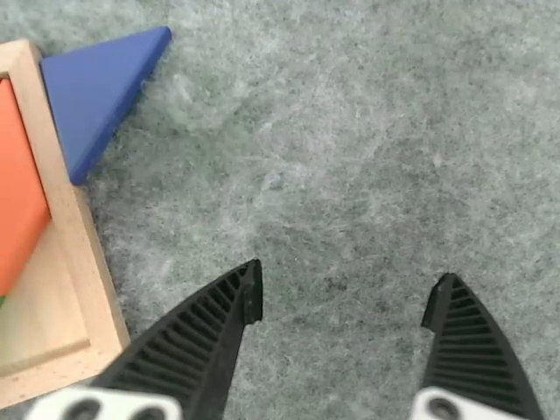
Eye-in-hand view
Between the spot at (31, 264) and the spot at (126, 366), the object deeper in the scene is the spot at (31, 264).
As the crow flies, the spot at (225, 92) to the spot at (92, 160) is 2.2 in.
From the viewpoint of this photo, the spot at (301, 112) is 6.3 in away.
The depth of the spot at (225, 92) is 6.3 in.
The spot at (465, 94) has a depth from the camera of 6.5 in.
